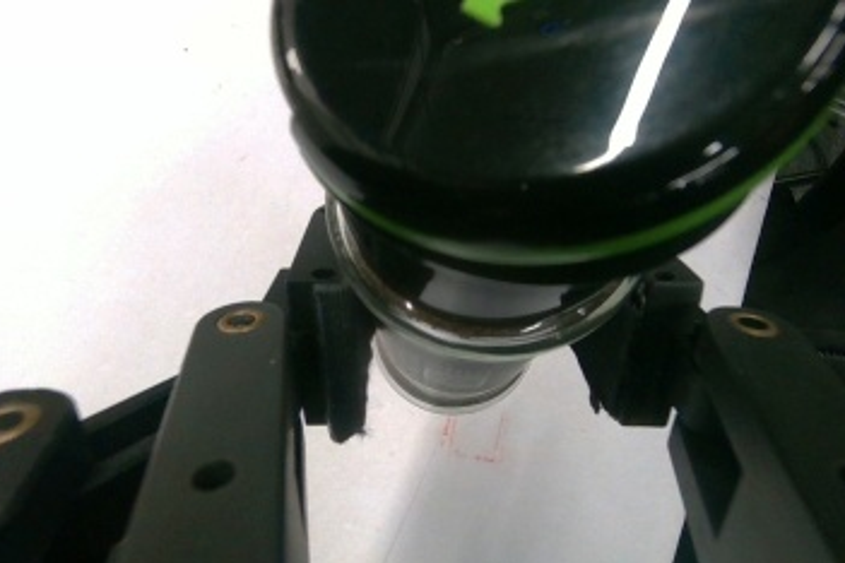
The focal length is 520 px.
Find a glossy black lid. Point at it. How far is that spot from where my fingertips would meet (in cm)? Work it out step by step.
Where the fingertips would meet: pixel (456, 266), depth ≈ 10.8 cm
Glossy black lid: pixel (540, 133), depth ≈ 5.3 cm
Ahead = object depth - fingertip depth = 5.3 - 10.8 = -5.5 cm
Right of the fingertips ≈ 0.6 cm
Down from the fingertips ≈ -1.1 cm
Straight-line distance = sqrt(ahead^2 + right^2 + down^2) = sqrt((-5.5)^2 + 0.6^2 + (-1.1)^2) = 5.6 cm
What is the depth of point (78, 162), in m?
0.25
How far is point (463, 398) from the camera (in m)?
0.13
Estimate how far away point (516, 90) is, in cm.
5.5
